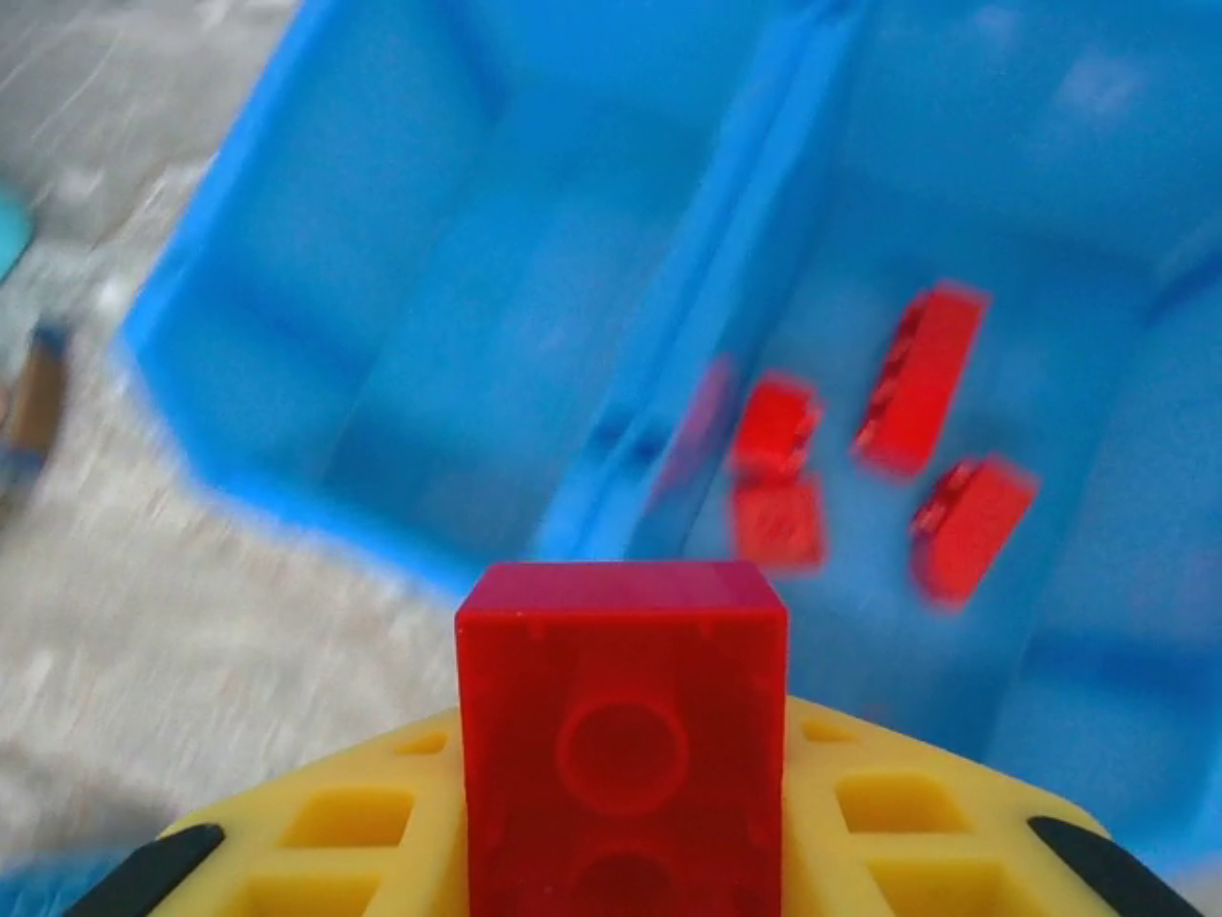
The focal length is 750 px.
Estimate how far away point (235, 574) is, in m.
0.31
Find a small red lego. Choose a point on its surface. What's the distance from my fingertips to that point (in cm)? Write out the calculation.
Where the fingertips would meet: at (622, 741), depth ≈ 9.3 cm
Small red lego: at (978, 505), depth ≈ 24.4 cm
Ahead = object depth − fingertip depth = 24.4 − 9.3 = 15.1 cm
Right of the fingertips ≈ 11.9 cm
Down from the fingertips ≈ -2.0 cm
Total distance = √(ahead² + right² + down²) = √(15.1² + 11.9² + (-2.0)²) = 19.3 cm
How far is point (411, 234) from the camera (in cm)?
32.0
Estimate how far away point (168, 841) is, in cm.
6.1
